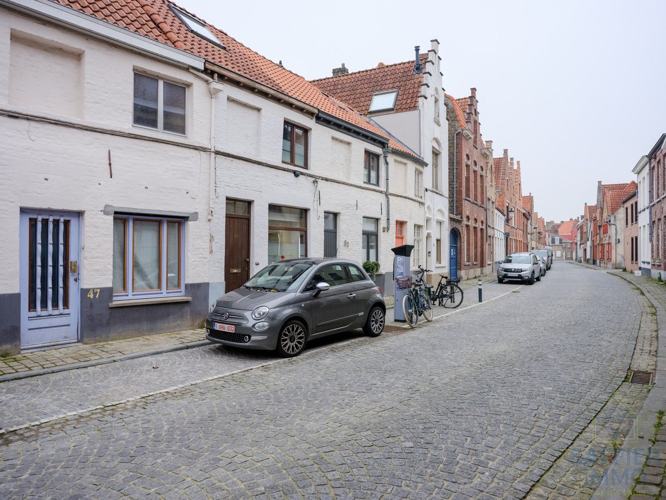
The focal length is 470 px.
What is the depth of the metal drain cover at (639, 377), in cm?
671.1
